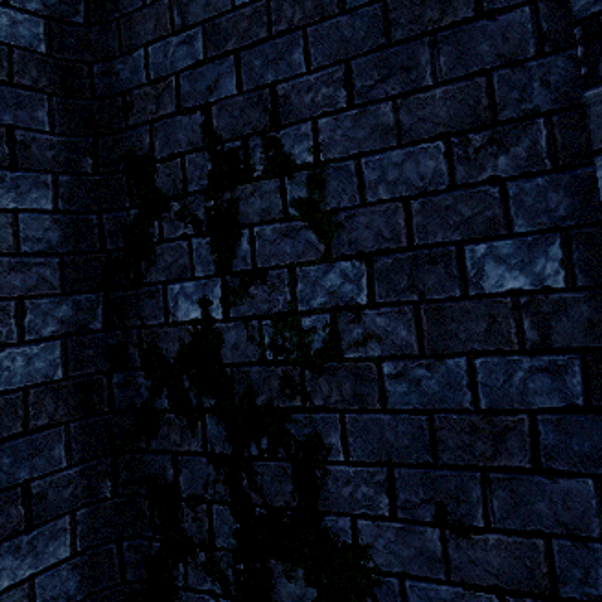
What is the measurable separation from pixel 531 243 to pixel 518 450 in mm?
686

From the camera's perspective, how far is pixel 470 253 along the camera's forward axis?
1.99 m

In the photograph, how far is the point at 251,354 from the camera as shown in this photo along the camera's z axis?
8.66ft

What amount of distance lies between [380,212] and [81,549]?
2.09 metres

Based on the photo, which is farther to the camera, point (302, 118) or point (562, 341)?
point (302, 118)

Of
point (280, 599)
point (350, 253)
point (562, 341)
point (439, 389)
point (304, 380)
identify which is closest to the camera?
point (562, 341)

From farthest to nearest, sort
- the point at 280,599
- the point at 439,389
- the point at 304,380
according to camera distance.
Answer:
the point at 280,599 > the point at 304,380 > the point at 439,389

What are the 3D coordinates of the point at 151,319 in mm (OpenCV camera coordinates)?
(-678, 63, 2999)

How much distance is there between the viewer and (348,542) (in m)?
2.41

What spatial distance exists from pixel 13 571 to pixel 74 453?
1.55ft

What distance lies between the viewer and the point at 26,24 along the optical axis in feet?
9.53

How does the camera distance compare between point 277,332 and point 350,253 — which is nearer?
point 350,253

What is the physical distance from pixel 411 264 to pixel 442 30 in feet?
2.83

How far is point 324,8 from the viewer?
2.26m

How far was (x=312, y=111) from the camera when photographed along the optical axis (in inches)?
92.2

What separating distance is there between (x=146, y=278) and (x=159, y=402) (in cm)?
58

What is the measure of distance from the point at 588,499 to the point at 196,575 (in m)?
1.81

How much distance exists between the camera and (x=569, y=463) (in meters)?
1.86

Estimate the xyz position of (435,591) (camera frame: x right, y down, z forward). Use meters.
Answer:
(0.49, 1.01, 2.20)

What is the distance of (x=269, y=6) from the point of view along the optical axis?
7.95 ft

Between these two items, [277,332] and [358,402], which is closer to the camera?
[358,402]

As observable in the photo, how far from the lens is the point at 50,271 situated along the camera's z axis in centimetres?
298

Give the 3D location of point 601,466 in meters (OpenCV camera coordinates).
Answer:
(0.94, 0.51, 1.80)
